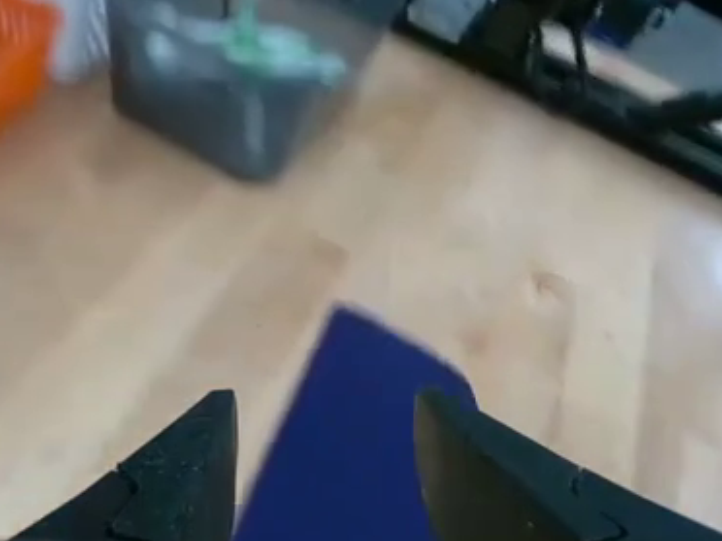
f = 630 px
Euclidean distance the spot at pixel [92, 150] to the spot at pixel [509, 423] (centimetres) ... 28.1
shallower of the spot at pixel [173, 382] and the spot at pixel [509, 423] ... spot at pixel [173, 382]
depth reading for the spot at pixel [92, 150] (centimetres) ... 35.8
sensor-to-spot at pixel [633, 20] distance (centimetres) ... 278.5
the spot at pixel [94, 12] depth (centimetres) ... 36.4
the spot at pixel [55, 353] z distance from camera (centimetres) ... 26.7
camera depth of the spot at pixel [307, 90] (centimetres) ... 34.3
